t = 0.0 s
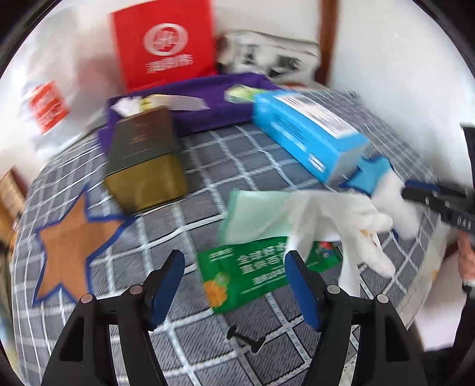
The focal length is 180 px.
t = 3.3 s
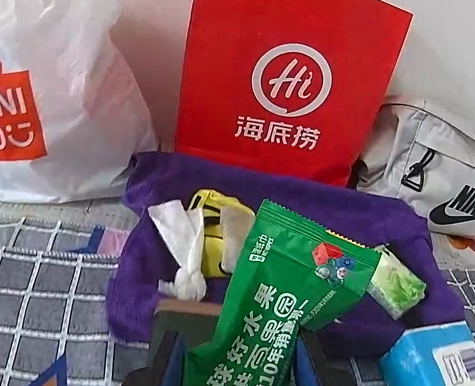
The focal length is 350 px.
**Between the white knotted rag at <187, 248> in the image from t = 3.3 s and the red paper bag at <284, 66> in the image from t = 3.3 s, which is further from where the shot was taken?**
I think the red paper bag.

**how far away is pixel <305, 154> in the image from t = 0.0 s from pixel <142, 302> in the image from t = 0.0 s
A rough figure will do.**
It's about 22 cm.

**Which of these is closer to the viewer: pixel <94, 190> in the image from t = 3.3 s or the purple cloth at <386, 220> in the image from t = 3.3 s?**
Looks like pixel <94, 190> in the image from t = 3.3 s.

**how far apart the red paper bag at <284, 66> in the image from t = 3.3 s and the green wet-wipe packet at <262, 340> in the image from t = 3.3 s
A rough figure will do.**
31 cm

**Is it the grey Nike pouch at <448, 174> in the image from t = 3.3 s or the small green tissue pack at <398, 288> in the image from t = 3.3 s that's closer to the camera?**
The small green tissue pack sits closer.

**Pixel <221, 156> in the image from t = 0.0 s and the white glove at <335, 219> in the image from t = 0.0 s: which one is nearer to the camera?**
The white glove at <335, 219> in the image from t = 0.0 s, by the look of it.

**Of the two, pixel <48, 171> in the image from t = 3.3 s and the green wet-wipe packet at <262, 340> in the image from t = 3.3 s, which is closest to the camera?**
The green wet-wipe packet at <262, 340> in the image from t = 3.3 s is closer to the camera.

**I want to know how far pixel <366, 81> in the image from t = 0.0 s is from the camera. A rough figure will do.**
It's about 42 cm away.

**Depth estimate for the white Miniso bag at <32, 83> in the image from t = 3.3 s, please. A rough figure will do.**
The camera is 24 cm from the white Miniso bag at <32, 83> in the image from t = 3.3 s.

